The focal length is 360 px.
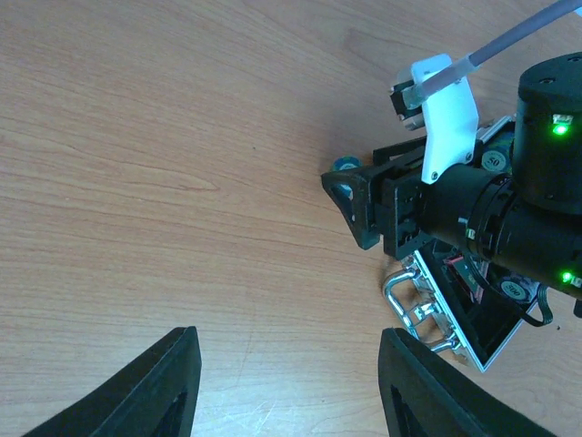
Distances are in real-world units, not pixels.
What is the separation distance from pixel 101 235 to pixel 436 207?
0.24m

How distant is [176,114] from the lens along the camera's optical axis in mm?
280

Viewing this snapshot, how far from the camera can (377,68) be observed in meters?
0.36

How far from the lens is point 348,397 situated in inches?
13.64

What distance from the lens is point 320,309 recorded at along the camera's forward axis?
33.4 centimetres

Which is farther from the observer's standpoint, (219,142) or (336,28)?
(336,28)

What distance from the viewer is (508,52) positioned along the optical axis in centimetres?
44.9

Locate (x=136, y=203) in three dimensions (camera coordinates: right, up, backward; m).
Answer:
(-0.114, 0.013, -0.267)

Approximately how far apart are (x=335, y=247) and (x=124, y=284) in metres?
0.18

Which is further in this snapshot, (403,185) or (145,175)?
(145,175)

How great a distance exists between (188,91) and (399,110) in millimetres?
164

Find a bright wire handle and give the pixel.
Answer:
(414,305)

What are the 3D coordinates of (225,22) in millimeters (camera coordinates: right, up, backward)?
(-52, 166, -297)

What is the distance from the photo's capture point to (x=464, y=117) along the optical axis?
23.4 cm

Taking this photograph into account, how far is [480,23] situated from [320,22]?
9.04 inches

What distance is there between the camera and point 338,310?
0.34 metres

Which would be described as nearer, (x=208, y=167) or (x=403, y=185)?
(x=403, y=185)

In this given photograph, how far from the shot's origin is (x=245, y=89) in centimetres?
30.3
